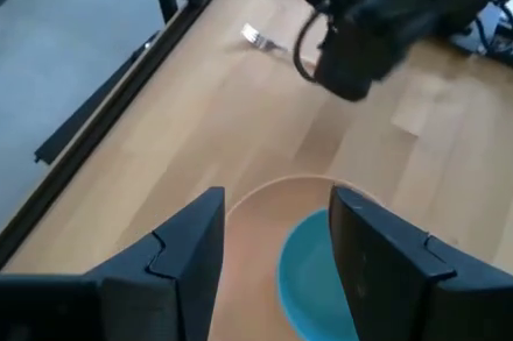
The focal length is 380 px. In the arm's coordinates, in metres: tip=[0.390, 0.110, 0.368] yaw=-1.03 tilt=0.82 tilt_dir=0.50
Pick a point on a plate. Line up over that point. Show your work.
Plate: at (259, 218)
Spot straight below the gripper: (241, 301)
Error right in the picture ~ 0.022 m
Error up in the picture ~ 0.097 m
Picture right, in the arm's axes = (cos(yaw), sin(yaw)) = (cos(-1.03), sin(-1.03)) = (0.515, -0.857)
Picture up, in the arm's axes = (-sin(yaw), cos(yaw)) = (0.857, 0.515)
Move = error right * picture right + error up * picture up = 0.022 * (0.515, -0.857) + 0.097 * (0.857, 0.515) = (0.094, 0.031) m
New position = tip + move = (0.390, 0.110) + (0.094, 0.031) = (0.484, 0.141) m
Distance to move = sqrt(0.094**2 + 0.031**2) = 0.099 m
Lined up before the move (within 0.02 m)? 0.099 >= 0.02, so no
